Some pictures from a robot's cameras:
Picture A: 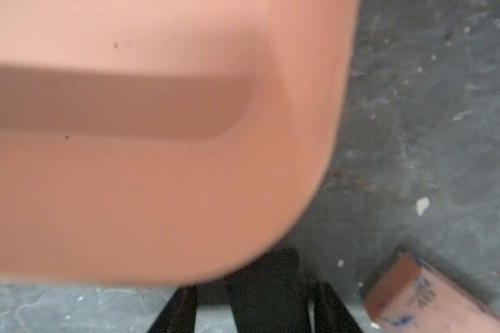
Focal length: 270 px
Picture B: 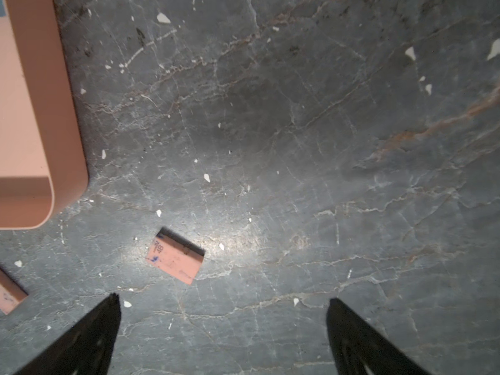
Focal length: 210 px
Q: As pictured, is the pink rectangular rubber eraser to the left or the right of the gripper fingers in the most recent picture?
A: Left
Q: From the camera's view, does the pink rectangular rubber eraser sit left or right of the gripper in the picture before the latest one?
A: Right
